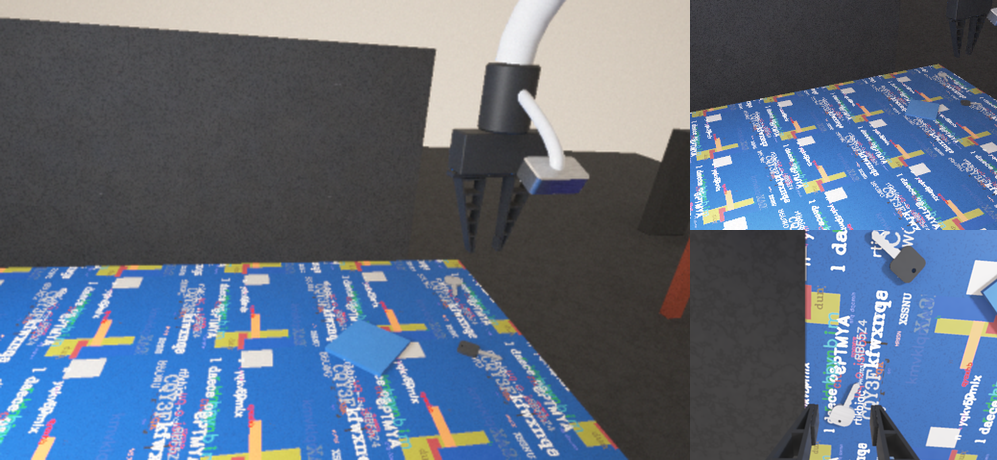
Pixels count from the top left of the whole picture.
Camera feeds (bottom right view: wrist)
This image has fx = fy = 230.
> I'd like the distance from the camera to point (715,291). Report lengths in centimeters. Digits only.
102.5
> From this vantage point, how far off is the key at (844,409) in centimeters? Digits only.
25.6
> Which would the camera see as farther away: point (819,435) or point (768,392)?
point (768,392)
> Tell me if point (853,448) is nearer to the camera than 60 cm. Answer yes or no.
Yes
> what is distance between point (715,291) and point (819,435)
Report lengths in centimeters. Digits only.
98.0
